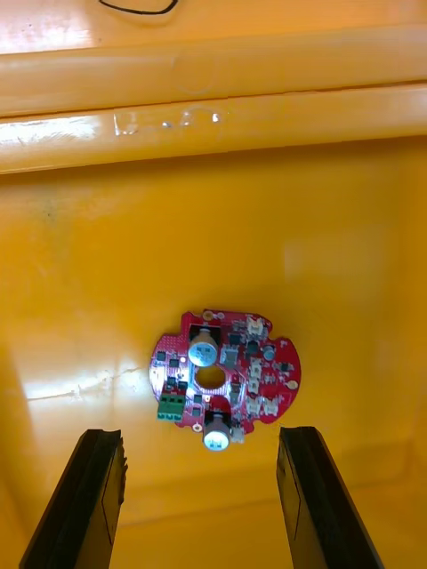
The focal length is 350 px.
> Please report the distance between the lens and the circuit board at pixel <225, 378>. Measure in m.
It's 0.211 m away.
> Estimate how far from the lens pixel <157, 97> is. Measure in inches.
It's 4.0 in away.
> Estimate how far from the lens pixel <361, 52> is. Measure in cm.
About 10.3 cm.
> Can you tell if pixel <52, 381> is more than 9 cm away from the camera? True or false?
true
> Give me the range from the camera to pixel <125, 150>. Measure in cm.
Its depth is about 10.6 cm.
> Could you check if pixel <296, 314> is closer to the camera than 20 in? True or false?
true
